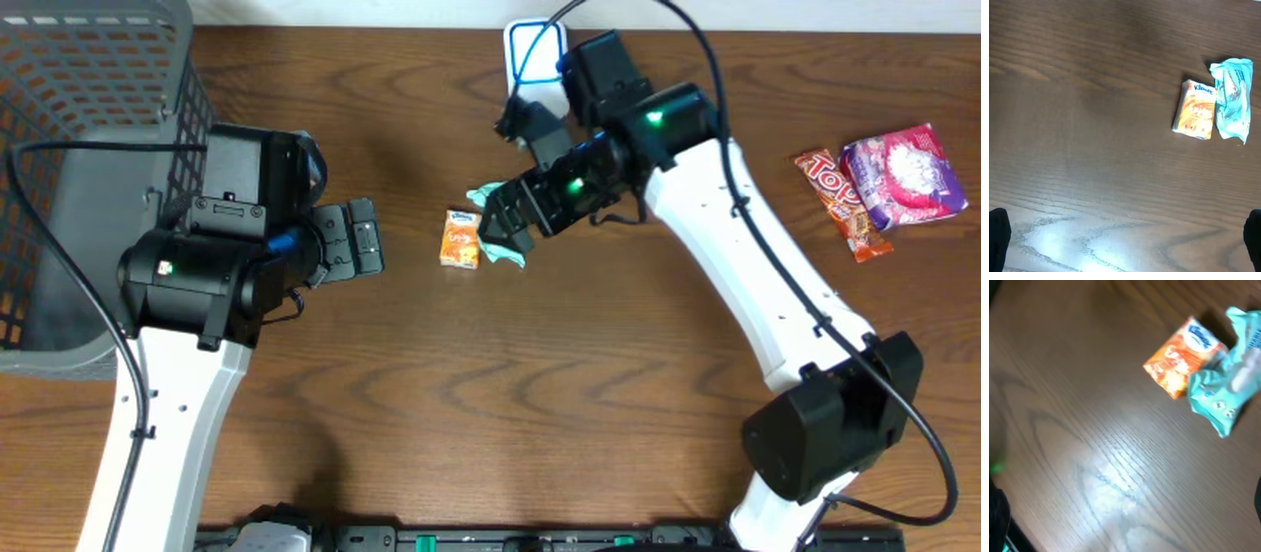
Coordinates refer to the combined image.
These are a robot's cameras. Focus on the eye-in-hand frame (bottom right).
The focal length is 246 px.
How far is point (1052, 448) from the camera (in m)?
0.366
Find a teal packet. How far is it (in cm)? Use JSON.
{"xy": [1247, 352], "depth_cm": 21.8}
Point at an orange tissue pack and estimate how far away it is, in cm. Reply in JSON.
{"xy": [1182, 355], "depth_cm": 24.8}
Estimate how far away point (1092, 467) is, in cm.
33.9
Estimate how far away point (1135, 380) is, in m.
0.307
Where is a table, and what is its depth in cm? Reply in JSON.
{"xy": [1074, 454], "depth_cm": 35.1}
